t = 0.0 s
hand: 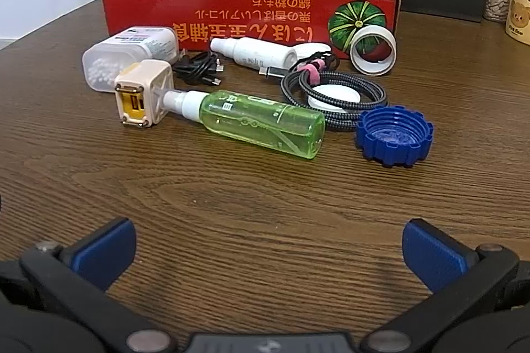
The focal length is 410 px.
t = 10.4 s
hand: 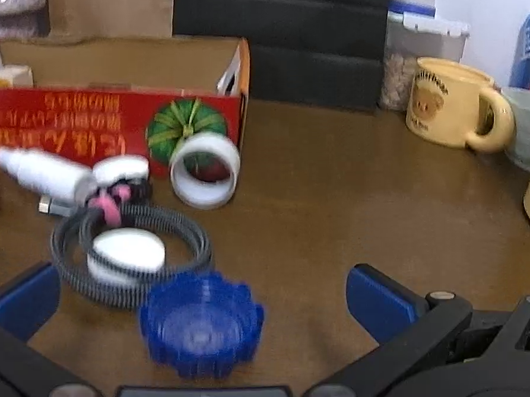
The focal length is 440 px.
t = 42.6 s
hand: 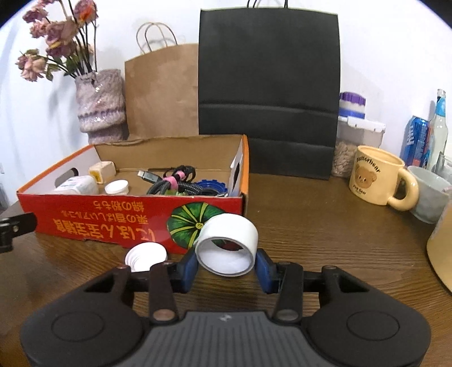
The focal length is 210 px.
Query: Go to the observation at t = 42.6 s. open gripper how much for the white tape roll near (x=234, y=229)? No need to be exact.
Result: 39mm
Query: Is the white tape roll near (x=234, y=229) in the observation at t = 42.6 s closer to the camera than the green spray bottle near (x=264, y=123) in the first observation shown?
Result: yes
